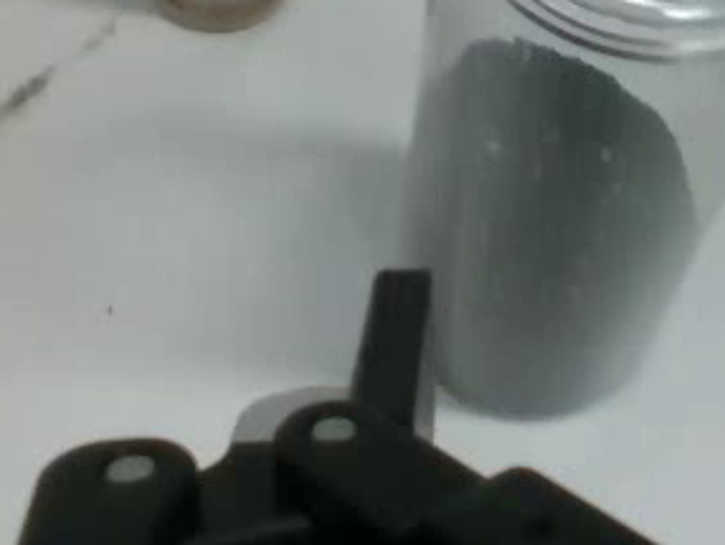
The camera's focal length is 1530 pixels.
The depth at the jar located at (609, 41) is 8 inches.
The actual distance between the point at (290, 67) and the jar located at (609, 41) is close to 8 inches.
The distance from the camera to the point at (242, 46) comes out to 16 inches.
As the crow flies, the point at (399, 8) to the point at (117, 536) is 12 inches.
